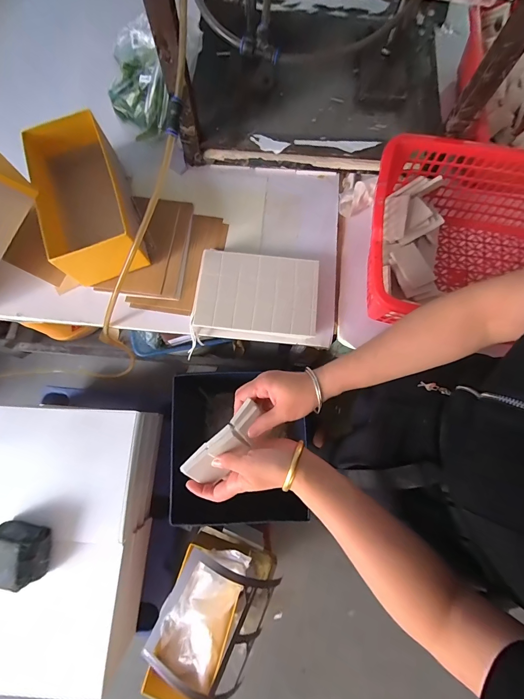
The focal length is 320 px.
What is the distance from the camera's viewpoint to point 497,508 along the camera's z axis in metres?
0.22

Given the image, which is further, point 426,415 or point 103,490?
point 103,490

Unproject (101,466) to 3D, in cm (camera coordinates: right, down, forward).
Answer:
(-46.8, 34.1, 92.2)

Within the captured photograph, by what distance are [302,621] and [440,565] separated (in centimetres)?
127.1

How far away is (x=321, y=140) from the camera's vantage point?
0.69 meters

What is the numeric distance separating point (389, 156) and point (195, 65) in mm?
447

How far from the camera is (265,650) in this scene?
1178 mm

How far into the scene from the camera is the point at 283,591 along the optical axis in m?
1.30

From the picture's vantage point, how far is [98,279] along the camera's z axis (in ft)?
2.09

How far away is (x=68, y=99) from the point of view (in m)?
1.01

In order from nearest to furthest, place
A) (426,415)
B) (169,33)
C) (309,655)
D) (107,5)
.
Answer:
(426,415) → (169,33) → (107,5) → (309,655)

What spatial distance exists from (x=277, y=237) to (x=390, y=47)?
0.48 m

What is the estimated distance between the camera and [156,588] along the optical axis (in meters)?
1.06

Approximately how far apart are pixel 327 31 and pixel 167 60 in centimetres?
52.6

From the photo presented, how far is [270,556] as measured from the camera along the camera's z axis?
940 millimetres

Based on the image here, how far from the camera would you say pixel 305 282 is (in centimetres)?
64.0

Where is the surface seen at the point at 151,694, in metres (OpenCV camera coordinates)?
(-0.241, 0.747, 0.684)

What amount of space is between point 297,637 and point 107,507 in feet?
3.07

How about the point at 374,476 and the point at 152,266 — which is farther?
the point at 152,266

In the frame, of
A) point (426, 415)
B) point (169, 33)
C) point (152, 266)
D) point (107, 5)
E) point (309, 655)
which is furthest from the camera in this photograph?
point (309, 655)

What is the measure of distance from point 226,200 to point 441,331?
0.56 metres

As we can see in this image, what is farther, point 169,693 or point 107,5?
point 107,5

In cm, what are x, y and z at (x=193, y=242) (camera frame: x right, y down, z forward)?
(-15.2, -23.7, 70.2)
